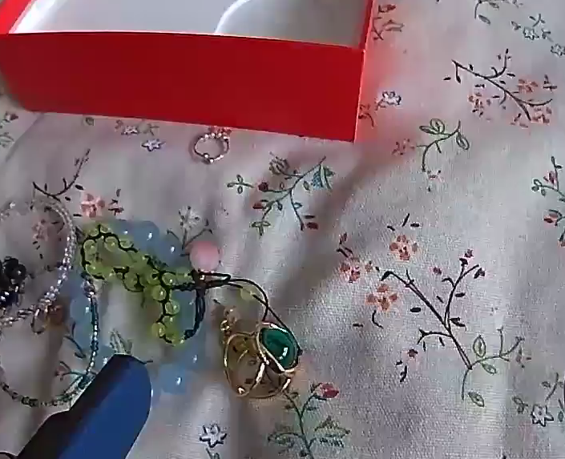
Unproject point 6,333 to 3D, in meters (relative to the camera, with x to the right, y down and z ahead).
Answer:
(-0.124, 0.045, 0.190)

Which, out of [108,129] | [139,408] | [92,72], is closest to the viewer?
[139,408]

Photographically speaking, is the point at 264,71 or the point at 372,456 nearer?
the point at 372,456

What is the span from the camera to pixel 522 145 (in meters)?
0.199

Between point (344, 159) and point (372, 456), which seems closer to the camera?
point (372, 456)

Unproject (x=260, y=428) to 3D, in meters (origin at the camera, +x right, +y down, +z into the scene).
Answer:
(-0.010, 0.071, 0.167)

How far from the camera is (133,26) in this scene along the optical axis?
21.2 cm

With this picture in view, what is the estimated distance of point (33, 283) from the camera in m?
0.198

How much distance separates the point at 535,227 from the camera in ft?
0.605

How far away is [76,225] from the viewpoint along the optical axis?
0.206 metres

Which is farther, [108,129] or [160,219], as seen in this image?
[108,129]

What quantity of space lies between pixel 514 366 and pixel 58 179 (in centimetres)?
21.3

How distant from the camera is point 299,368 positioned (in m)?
0.174

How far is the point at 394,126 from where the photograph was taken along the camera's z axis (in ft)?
0.697

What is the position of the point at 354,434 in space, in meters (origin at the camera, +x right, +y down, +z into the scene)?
(0.023, 0.071, 0.159)

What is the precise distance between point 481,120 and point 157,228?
0.498 feet

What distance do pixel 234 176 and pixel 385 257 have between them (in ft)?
0.240

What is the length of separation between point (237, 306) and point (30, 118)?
15.7 cm

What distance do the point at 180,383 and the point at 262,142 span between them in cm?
10.9

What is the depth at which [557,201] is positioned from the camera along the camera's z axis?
188mm

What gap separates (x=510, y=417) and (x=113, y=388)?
135 millimetres

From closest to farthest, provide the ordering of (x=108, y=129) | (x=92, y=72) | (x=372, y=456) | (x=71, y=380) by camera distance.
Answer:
(x=372, y=456), (x=71, y=380), (x=92, y=72), (x=108, y=129)

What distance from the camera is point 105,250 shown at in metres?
0.194
